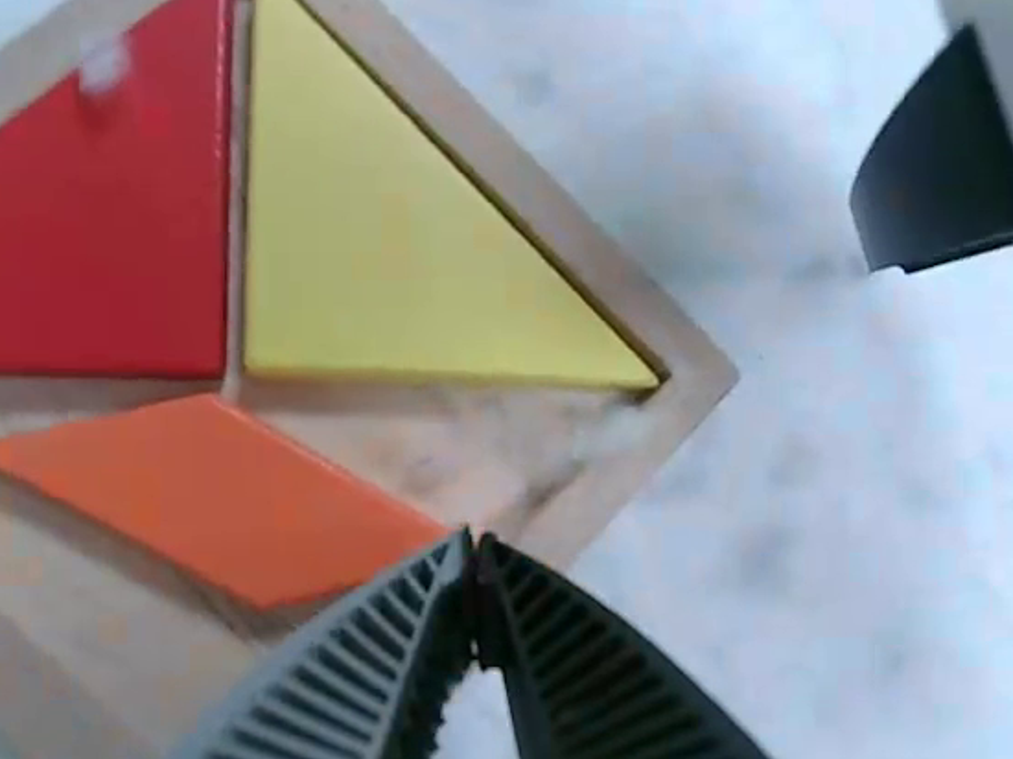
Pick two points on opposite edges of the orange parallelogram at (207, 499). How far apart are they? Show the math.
Physical size ≈ 2.5 cm
Edges: (173, 564), (252, 416)
Size in pixels = √((252 − 173)² + (564 − 416)²) = 168 px
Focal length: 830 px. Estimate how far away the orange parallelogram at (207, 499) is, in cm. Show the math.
Distance = focal length × physical size / size in pixels = 830 × 2.5 / 168 = 12.4 cm
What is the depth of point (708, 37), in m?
0.161
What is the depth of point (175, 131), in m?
0.132
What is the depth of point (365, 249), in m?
0.136
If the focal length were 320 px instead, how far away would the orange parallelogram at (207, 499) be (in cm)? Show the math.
Distance = focal length × physical size / size in pixels = 320 × 2.5 / 168 = 4.8 cm
